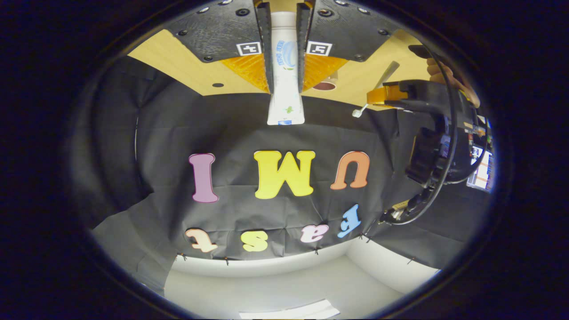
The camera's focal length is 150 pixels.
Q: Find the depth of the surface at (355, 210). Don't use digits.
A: one hundred eight centimetres
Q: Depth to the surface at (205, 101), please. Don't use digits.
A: sixty-two centimetres
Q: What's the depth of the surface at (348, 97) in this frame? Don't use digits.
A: sixty-seven centimetres
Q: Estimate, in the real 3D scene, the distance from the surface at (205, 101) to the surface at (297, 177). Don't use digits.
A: seventy-two centimetres
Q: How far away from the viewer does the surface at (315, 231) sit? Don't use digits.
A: one hundred two centimetres
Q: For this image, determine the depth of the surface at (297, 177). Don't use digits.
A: eighty-four centimetres
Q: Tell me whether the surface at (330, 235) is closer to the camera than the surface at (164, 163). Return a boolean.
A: false
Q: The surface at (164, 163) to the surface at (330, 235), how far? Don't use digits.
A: one hundred forty-four centimetres
